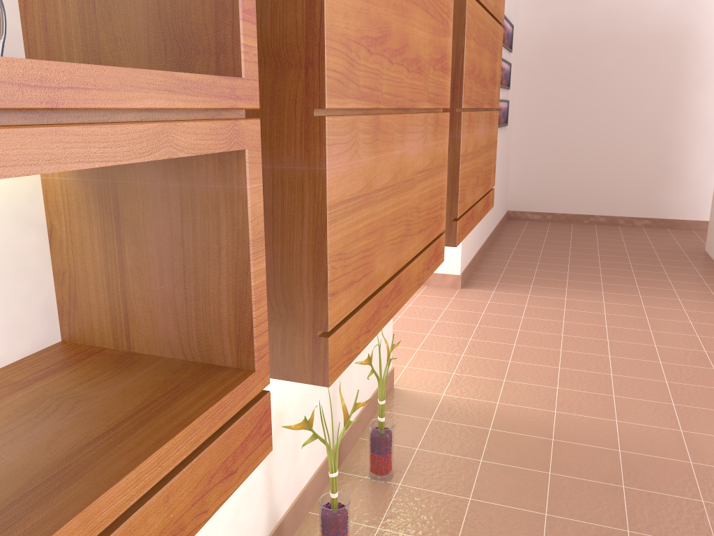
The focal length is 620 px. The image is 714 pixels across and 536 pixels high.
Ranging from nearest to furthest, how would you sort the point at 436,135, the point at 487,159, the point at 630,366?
the point at 436,135, the point at 487,159, the point at 630,366

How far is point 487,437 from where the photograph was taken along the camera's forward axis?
2.39 m

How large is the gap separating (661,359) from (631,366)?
0.20m

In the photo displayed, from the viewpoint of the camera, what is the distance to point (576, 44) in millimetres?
6450

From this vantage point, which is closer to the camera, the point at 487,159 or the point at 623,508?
the point at 623,508

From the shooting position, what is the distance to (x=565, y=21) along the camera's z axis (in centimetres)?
643

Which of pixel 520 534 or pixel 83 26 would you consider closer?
pixel 83 26

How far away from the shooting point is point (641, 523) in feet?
6.24

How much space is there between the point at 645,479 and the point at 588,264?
3.16 meters

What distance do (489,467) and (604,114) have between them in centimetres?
535

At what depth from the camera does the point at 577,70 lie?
6.50m

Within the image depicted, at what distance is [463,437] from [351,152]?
1687 mm

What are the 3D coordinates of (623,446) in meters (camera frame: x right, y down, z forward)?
(1.01, 0.67, 2.33)

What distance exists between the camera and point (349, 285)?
1046 mm

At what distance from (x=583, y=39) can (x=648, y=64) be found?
0.70 m

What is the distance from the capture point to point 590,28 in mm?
6368

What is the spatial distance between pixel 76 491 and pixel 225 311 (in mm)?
276

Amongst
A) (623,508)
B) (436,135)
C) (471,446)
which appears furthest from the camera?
(471,446)

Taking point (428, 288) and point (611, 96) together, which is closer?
point (428, 288)

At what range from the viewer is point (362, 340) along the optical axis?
44.9 inches

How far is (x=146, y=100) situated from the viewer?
1.71 feet

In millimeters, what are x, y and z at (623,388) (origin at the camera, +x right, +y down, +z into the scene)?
(1211, 548, 2815)

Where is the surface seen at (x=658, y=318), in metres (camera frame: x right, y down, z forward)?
(1.83, 0.31, 3.75)
